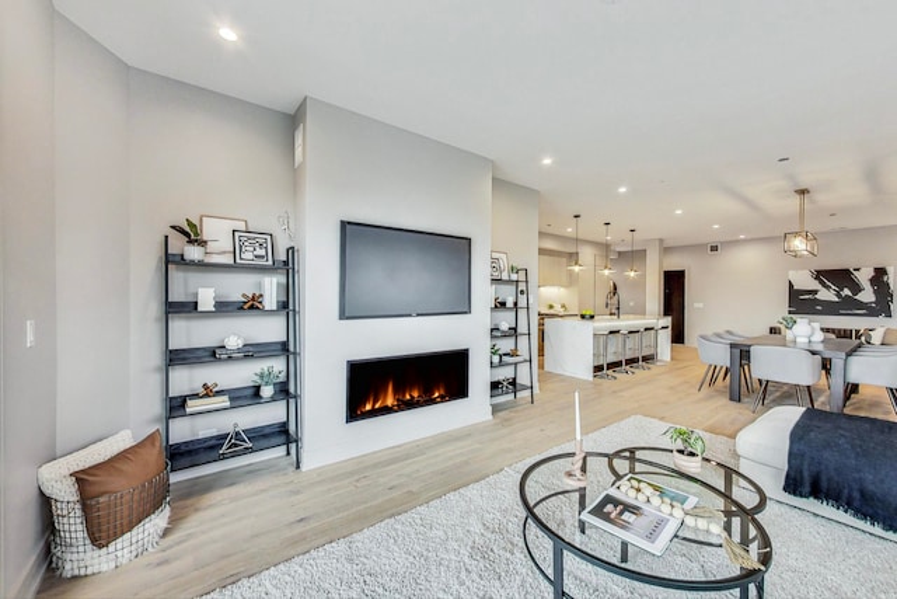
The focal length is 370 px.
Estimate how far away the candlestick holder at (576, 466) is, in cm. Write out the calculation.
Opposite edges: (576, 440), (578, 487)
True size ≈ 22.7 cm
Size in the image = √((578 - 576)² + (487 - 440)²) = 47 px
Depth = focal length × true size / size in the image = 370 × 22.7 / 47 = 178.7 cm
